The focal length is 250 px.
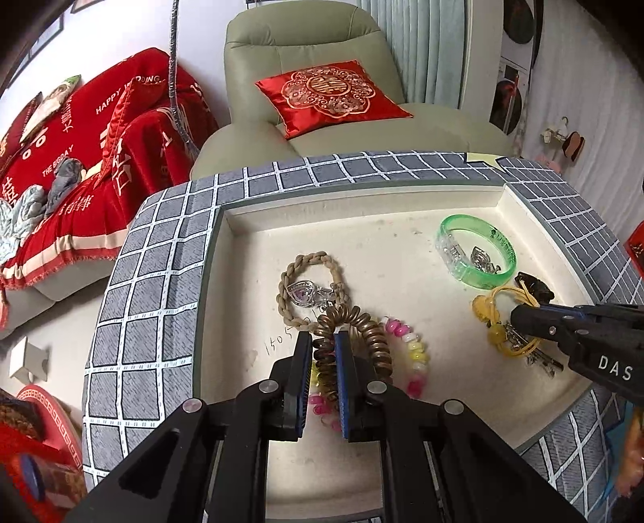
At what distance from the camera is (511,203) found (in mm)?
203

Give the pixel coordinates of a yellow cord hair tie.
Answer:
(488, 322)

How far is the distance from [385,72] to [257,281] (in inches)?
46.20

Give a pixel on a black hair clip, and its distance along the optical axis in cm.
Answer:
(533, 288), 14.4 cm

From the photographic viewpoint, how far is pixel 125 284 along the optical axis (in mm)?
178

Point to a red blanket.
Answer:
(81, 133)

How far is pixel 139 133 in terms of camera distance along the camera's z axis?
445 millimetres

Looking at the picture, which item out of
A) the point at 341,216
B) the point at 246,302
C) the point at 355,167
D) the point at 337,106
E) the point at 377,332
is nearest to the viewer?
the point at 377,332

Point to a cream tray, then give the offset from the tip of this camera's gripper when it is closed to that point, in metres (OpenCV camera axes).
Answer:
[362, 225], offset (0.032, -0.078, 0.077)

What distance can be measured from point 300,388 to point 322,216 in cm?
15.7

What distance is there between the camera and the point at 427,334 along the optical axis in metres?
0.143

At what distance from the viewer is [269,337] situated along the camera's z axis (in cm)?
14.8

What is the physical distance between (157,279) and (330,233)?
0.515ft

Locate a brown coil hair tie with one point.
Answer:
[374,338]

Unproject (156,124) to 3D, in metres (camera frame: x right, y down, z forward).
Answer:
(-0.461, -0.413, 0.469)

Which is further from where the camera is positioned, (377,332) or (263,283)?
(263,283)

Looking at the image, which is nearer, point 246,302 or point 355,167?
point 246,302

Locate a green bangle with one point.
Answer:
[478,251]

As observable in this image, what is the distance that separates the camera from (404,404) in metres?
0.069

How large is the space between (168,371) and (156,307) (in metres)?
0.056

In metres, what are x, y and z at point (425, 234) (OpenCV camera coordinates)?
(0.086, -0.035, 0.199)

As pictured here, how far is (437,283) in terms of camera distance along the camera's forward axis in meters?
0.167

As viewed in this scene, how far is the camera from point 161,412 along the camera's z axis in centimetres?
11.8
